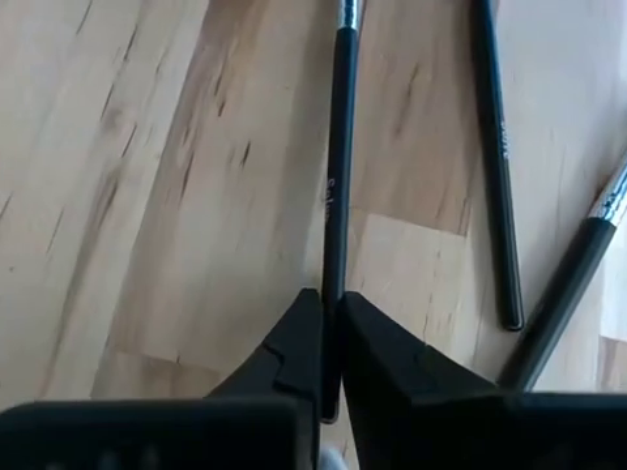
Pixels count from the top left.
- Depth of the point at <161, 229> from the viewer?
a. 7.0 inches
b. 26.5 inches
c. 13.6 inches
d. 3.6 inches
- d. 3.6 inches
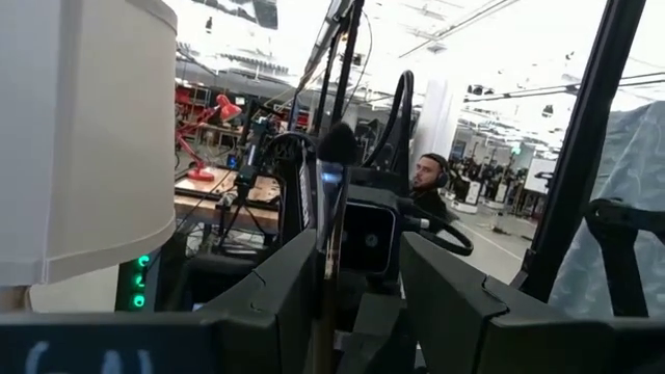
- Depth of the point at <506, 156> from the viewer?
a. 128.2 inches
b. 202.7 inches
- b. 202.7 inches
